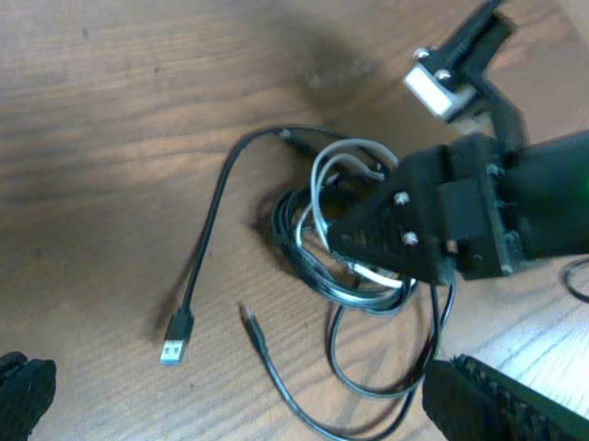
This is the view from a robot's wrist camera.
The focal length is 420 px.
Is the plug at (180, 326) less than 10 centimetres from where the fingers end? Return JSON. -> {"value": false}
